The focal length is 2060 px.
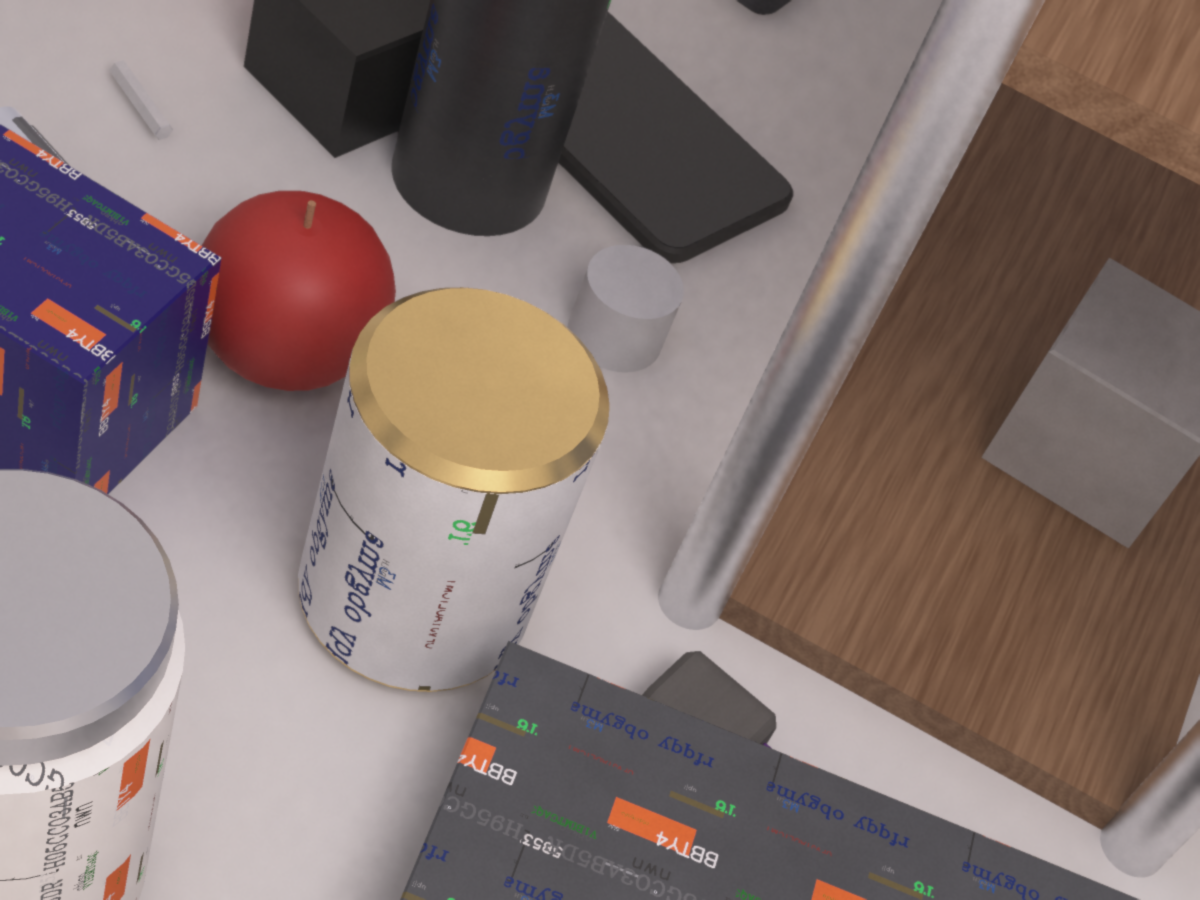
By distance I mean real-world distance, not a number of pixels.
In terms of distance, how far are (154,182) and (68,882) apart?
315 mm

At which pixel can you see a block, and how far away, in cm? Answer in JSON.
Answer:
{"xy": [1110, 407], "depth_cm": 69.6}

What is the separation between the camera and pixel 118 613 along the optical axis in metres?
0.466

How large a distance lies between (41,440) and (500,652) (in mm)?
151

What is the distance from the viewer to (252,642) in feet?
2.067

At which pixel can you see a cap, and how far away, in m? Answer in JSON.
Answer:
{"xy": [626, 307], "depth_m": 0.718}

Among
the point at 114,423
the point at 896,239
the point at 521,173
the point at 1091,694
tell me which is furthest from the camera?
the point at 521,173

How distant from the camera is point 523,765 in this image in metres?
0.579

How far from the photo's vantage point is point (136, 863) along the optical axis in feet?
1.734

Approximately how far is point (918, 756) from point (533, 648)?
5.10 inches

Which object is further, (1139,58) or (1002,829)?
(1002,829)

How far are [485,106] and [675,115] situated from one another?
0.421ft

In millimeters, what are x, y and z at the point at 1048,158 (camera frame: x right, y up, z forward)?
(186, 121, 858)

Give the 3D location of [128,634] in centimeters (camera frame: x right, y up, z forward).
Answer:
(-10.6, -4.1, 46.4)

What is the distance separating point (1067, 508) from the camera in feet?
2.402

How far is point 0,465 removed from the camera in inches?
24.89

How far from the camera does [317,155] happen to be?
0.768 m

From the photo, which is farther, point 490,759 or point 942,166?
point 490,759

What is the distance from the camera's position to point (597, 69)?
32.56 inches
